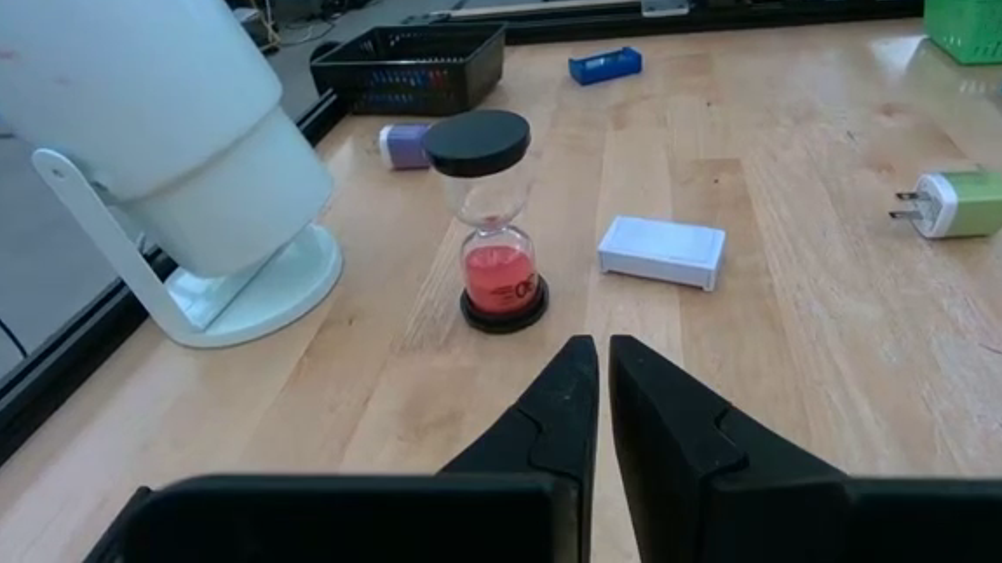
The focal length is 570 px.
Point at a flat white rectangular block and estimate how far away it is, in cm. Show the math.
Location: (661, 250)
Endpoints: (602, 240), (723, 261)
Size in the image = √((723 - 602)² + (261 - 240)²) = 123 px
Actual size ≈ 6.2 cm
Distance = focal length × actual size / size in the image = 570 × 6.2 / 123 = 28.7 cm
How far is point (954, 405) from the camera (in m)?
0.22
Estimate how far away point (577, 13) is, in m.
0.65
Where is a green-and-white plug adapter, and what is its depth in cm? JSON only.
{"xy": [955, 206], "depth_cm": 27.8}
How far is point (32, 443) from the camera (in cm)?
25.7
